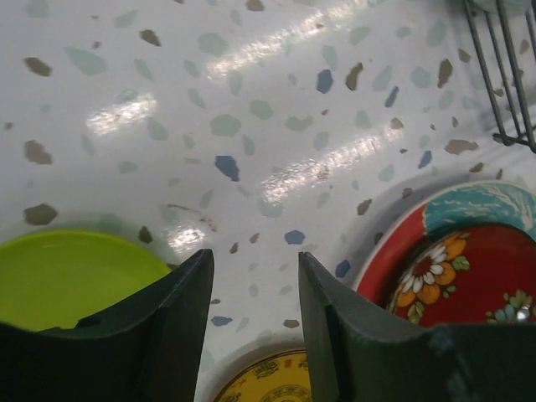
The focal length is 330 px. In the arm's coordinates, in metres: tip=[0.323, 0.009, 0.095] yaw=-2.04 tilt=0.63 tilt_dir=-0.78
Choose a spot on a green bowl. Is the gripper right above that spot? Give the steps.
Green bowl: at (60, 275)
Where the gripper would land: (232, 208)
Error right in the picture ≈ -0.116 m
Error up in the picture ≈ -0.040 m
Picture right, in the arm's axes = (cos(yaw), sin(yaw)) = (cos(-2.04), sin(-2.04)) = (-0.452, -0.892)
Picture up, in the arm's axes = (-sin(yaw), cos(yaw)) = (0.892, -0.452)
Move = error right * picture right + error up * picture up = -0.116 * (-0.452, -0.892) + (-0.040) * (0.892, -0.452) = (0.017, 0.122) m
Goal = tip + move = (0.323, 0.009) + (0.017, 0.122) = (0.340, 0.131) m
Length of the move = sqrt(0.017^2 + 0.122^2) = 0.123 m
Lined up (within 0.02 m)? 0.123 >= 0.02, so no
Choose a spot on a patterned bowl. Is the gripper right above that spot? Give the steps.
Patterned bowl: at (455, 213)
Where the gripper would land: (232, 208)
Error right in the picture ≈ 0.174 m
Error up in the picture ≈ -0.009 m
Picture right, in the arm's axes = (cos(yaw), sin(yaw)) = (cos(-2.04), sin(-2.04)) = (-0.452, -0.892)
Picture up, in the arm's axes = (-sin(yaw), cos(yaw)) = (0.892, -0.452)
Move = error right * picture right + error up * picture up = 0.174 * (-0.452, -0.892) + (-0.009) * (0.892, -0.452) = (-0.087, -0.151) m
Goal = tip + move = (0.323, 0.009) + (-0.087, -0.151) = (0.236, -0.142) m
Length of the move = sqrt((-0.087)^2 + (-0.151)^2) = 0.174 m
Lined up (within 0.02 m)? 0.174 >= 0.02, so no
